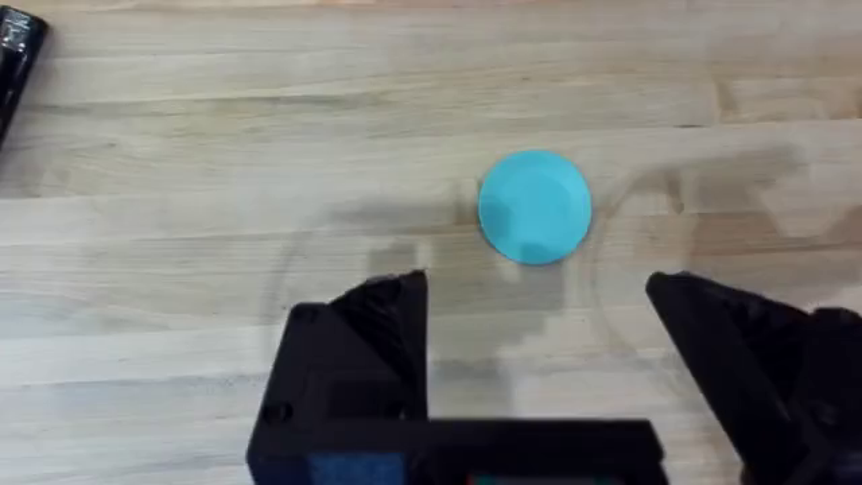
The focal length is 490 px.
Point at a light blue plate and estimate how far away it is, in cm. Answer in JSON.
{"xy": [534, 194], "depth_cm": 49.8}
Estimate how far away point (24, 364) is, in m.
0.483
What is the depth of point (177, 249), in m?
0.490
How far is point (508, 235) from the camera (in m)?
0.496
